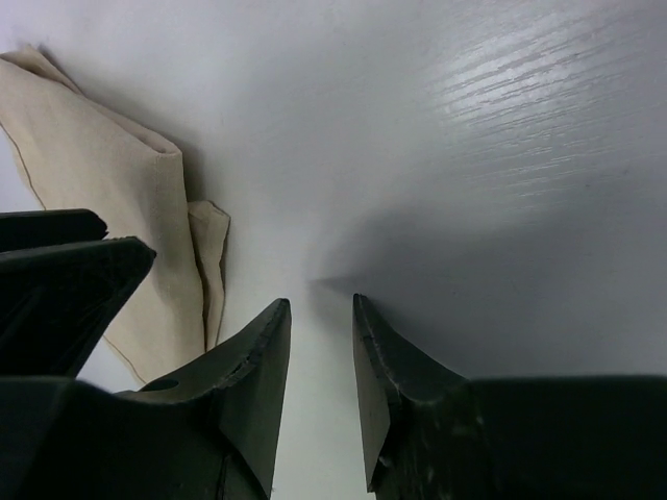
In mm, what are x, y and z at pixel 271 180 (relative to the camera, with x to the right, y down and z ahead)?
(-25, -28, 160)

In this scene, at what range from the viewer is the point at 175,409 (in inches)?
1.81

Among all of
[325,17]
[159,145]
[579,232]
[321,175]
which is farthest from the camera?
[159,145]

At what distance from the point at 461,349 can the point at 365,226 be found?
4.9cm

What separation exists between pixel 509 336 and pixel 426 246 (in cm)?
3.4

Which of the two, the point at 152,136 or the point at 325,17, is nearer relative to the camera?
the point at 325,17

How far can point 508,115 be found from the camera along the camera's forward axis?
0.095 meters

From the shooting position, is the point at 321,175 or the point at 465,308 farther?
the point at 321,175

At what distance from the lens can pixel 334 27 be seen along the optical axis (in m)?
0.118

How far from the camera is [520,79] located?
90 millimetres

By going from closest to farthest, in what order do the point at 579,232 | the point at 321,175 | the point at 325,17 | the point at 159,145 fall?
the point at 579,232 < the point at 325,17 < the point at 321,175 < the point at 159,145

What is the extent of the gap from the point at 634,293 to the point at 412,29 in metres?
0.081

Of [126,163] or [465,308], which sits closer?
[465,308]

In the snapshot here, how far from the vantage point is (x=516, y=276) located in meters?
0.107

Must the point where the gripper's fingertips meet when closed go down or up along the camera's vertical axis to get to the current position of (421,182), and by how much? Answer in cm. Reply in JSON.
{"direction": "up", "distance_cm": 3.9}

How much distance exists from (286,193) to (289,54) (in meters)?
0.048

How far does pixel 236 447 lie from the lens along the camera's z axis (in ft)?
0.226

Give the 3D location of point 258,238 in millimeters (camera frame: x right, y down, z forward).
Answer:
(-33, -7, 180)

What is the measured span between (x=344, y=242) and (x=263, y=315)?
0.040m

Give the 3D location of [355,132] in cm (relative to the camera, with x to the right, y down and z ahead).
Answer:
(0.6, -3.7, 12.5)

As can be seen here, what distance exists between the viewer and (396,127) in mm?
115

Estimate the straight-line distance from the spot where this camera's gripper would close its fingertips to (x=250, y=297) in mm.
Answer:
64

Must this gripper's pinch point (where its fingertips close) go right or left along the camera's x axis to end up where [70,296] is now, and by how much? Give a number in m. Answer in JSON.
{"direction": "left", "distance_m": 0.075}

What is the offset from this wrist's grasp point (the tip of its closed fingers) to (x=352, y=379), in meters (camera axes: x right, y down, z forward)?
(0.012, 0.033, 0.021)

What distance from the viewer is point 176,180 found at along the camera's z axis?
0.176m

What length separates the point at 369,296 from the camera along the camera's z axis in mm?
146

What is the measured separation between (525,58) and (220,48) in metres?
0.112
